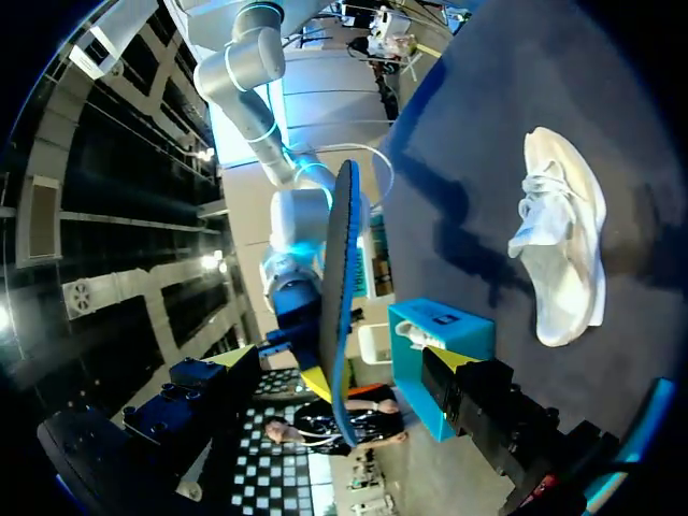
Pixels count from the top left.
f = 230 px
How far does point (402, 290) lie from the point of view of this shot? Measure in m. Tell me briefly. About 0.95 m from the camera.
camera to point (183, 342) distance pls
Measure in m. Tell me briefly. It's 4.38 m away.
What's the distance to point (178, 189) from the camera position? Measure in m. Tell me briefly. I'd say 4.45 m.
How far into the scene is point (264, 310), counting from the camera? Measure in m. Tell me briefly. Roughly 2.43 m from the viewpoint.
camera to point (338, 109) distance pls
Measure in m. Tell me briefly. Estimated at 2.01 m.
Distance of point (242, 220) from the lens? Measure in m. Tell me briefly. That's 2.10 m.
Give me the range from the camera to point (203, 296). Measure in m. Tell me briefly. Approximately 5.48 m.
